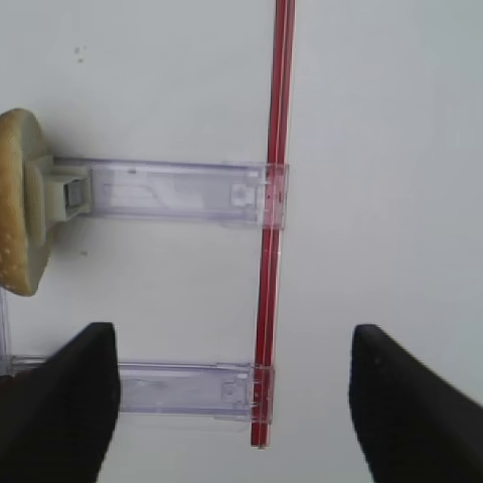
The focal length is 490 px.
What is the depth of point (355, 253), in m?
0.293
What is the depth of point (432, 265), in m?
0.295
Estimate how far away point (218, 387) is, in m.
0.313
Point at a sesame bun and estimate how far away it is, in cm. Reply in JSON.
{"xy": [12, 141], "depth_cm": 20.2}
